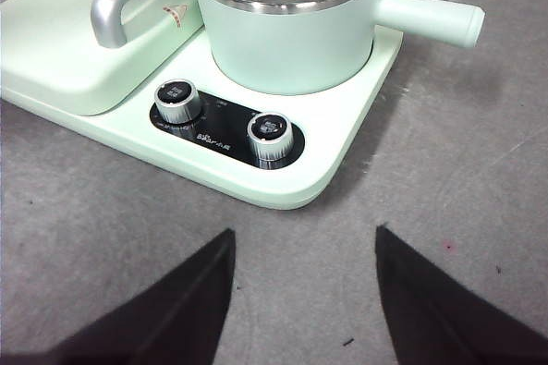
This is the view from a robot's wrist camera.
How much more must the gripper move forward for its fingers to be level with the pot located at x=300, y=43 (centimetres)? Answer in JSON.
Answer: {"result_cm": 21.6}
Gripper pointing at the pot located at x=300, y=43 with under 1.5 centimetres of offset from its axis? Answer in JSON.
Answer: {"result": false}
